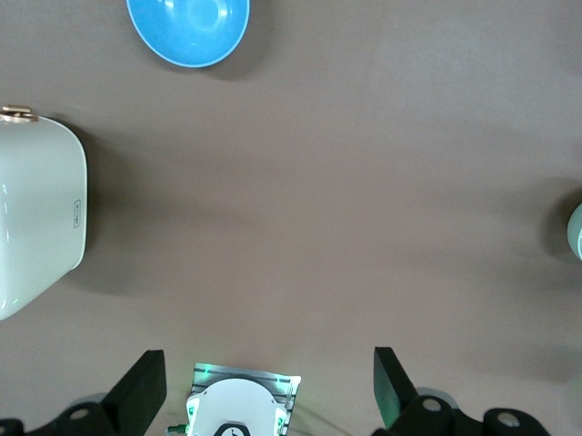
In this image, the depth of the white appliance at (36, 219) is roughly 0.397 m.
The lateral offset of the white appliance at (36, 219) from the gripper fingertips is 0.282 m to the left.
In the gripper's frame, the white appliance at (36, 219)'s up/down displacement from the approach line is 0.045 m up.
